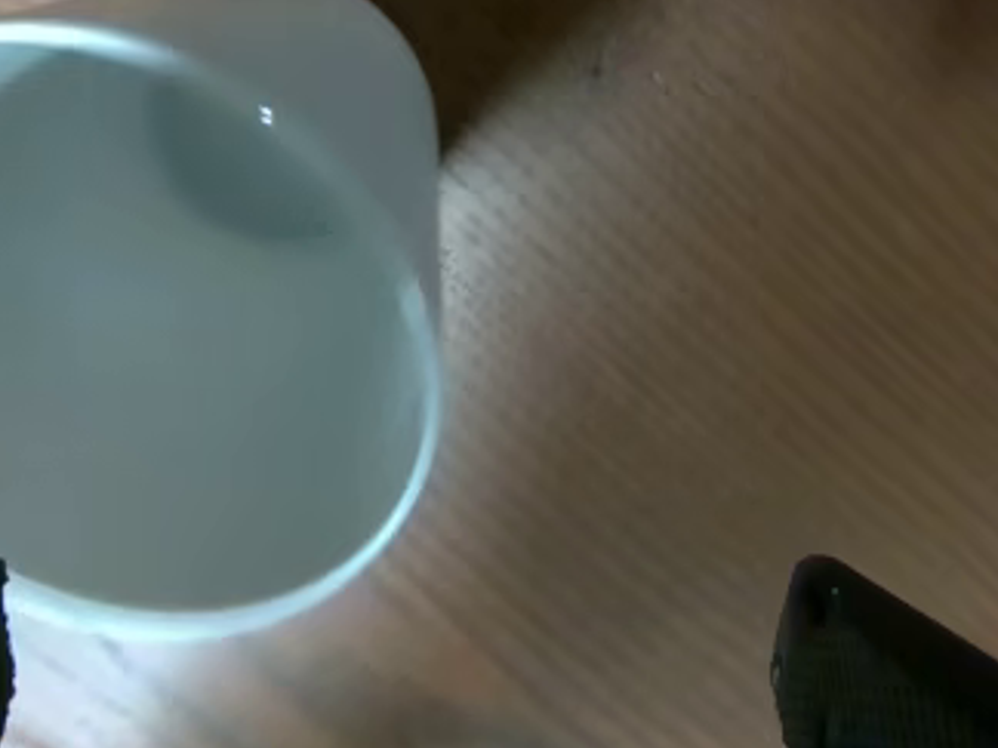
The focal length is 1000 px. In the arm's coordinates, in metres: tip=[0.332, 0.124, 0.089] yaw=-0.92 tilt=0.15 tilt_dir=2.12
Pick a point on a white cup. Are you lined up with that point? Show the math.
White cup: at (93, 238)
Spot straight below the gripper: (452, 214)
Gap right in the picture ≈ -0.057 m
Gap up in the picture ≈ 0.003 m
Picture right, in the arm's axes = (cos(yaw), sin(yaw)) = (cos(-0.92), sin(-0.92)) = (0.606, -0.796)
Picture up, in the arm's axes = (-sin(yaw), cos(yaw)) = (0.796, 0.606)
Move = gap right × picture right + gap up × picture up = -0.057 × (0.606, -0.796) + 0.003 × (0.796, 0.606) = (-0.032, 0.047) m
Goal = tip + move = (0.332, 0.124) + (-0.032, 0.047) = (0.300, 0.171) m
Distance to move = √((-0.032)² + 0.047²) = 0.057 m
Lined up (within 0.02 m)? 0.057 ≥ 0.02, so no
